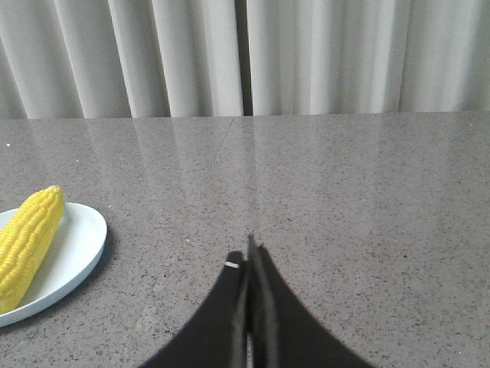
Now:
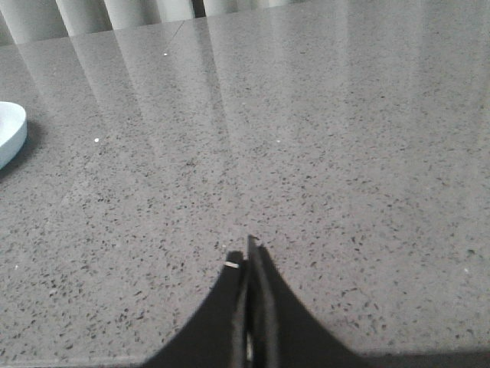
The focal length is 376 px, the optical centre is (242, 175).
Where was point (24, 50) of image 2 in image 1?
[93, 128]
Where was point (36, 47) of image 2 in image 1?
[104, 126]
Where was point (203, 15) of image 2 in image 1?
[250, 114]
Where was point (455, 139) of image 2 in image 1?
[462, 321]
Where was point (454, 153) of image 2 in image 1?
[459, 338]
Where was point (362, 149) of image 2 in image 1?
[384, 317]
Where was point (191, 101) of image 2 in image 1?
[240, 226]
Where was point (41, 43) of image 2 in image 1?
[108, 122]
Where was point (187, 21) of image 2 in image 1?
[236, 118]
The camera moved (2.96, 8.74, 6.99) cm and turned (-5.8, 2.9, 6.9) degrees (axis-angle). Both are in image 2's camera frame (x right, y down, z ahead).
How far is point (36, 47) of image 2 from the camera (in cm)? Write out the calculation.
Same point in image 1: (104, 126)
Lens distortion: small
Without the rotation = (104, 126) rotated by (5.8, -2.9, -6.9) degrees = (72, 104)
Shift in y = 104 - 47 = 57 px
Pixels from centre = 104 - 175 = -71 px
Depth = (focal length × move down - pixels from centre × move ahead) / shift = (376 × 8.74 - (-71) × 6.99) / 57 = (3286.24 - (-496.29)) / 57 = 3782.53 / 57 = 66.4 cm
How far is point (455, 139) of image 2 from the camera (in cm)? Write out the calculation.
Same point in image 1: (462, 321)
Lens distortion: small
Without the rotation = (462, 321) rotated by (5.8, -2.9, -6.9) degrees = (444, 251)
Shift in y = 251 - 139 = 112 px
Pixels from centre = 251 - 175 = 76 px
Depth = (focal length × move down - pixels from centre × move ahead) / shift = (376 × 8.74 - 76 × 6.99) / 112 = (3286.24 - 531.24) / 112 = 2755 / 112 = 24.6 cm
